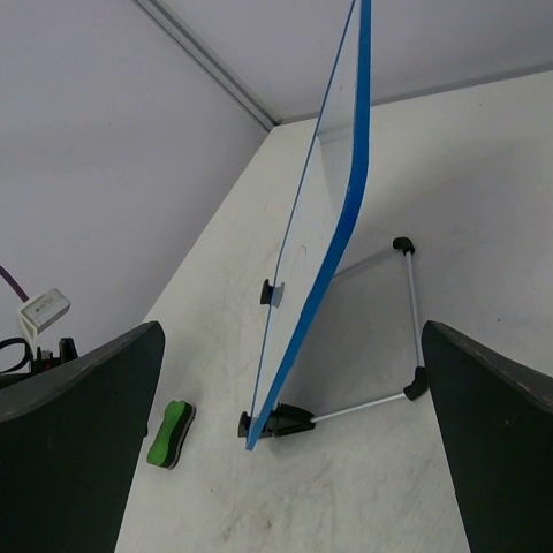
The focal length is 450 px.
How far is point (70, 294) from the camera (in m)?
0.76
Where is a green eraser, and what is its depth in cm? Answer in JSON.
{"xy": [164, 454], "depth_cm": 47.8}
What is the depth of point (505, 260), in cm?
33.1
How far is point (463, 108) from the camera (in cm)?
46.6
